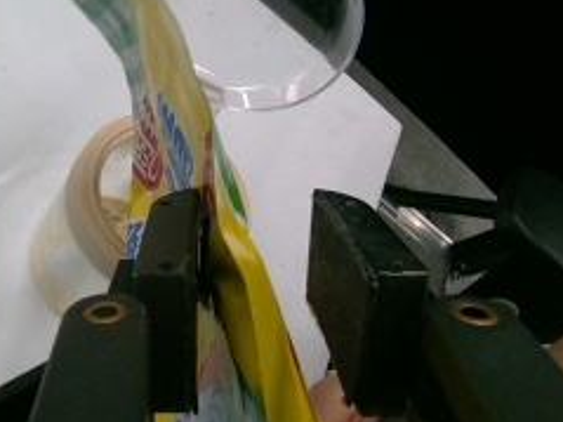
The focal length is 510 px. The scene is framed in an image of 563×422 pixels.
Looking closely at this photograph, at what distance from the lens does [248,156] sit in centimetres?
37.4

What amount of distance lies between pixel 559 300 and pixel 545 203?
2.84 inches

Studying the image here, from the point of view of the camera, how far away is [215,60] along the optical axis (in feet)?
0.731

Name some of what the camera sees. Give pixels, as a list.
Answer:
- bag [177, 144]

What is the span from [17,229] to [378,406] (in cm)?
23.6

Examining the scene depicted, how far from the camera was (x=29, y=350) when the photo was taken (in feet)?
0.787

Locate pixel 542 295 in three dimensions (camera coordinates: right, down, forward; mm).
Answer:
(192, 64, 411)

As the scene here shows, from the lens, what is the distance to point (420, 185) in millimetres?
1608

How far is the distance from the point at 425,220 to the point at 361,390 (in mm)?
1540

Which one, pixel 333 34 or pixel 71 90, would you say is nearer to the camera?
pixel 333 34

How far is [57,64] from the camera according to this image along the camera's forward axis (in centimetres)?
30.8

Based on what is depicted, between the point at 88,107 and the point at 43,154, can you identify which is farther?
the point at 88,107

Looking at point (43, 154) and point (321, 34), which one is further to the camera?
point (43, 154)

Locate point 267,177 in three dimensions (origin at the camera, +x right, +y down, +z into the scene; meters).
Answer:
(-0.012, -0.024, 0.377)

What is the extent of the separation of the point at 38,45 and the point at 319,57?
7.65 inches

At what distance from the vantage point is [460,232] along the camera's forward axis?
5.368 ft

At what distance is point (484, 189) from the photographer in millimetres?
1724

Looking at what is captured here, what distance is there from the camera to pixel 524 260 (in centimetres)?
40.0
